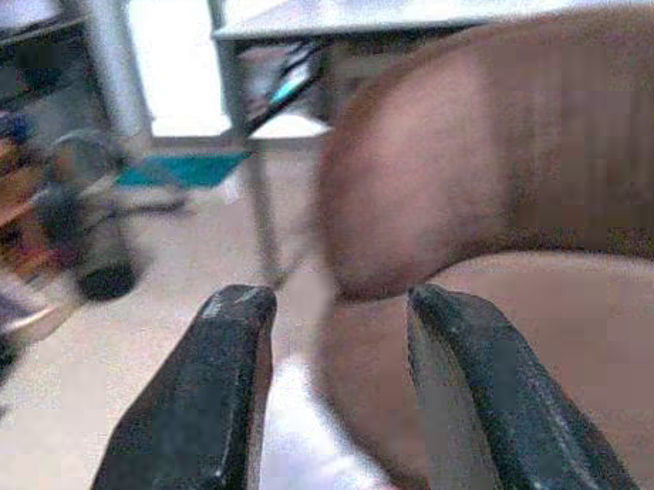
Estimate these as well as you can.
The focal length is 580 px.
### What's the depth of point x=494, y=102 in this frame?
It's roughly 879 millimetres from the lens.

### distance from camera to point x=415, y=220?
Maybe 841 millimetres.

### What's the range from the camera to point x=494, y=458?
62 millimetres or so.

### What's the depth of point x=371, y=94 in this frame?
About 856 millimetres from the camera.

